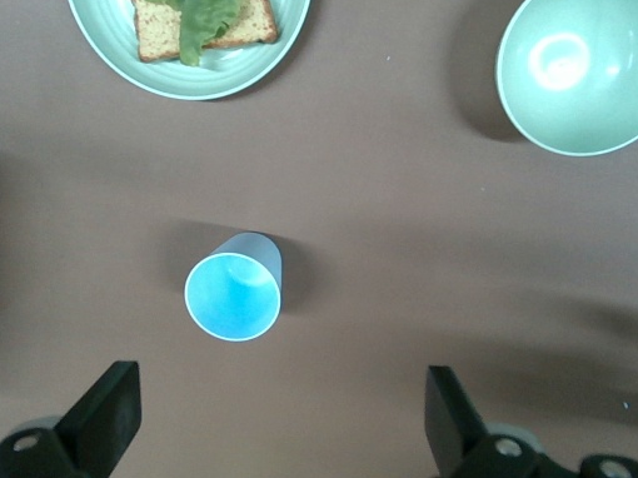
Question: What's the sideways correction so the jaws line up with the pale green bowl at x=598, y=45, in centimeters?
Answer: right: 23.5

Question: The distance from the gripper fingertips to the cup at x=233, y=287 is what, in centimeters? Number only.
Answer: 30.5

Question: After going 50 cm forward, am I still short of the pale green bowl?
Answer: No.

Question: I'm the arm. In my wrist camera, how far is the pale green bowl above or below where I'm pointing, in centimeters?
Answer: up: 17.1

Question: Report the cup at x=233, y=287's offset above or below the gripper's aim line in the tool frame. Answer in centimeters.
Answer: down: 3.9

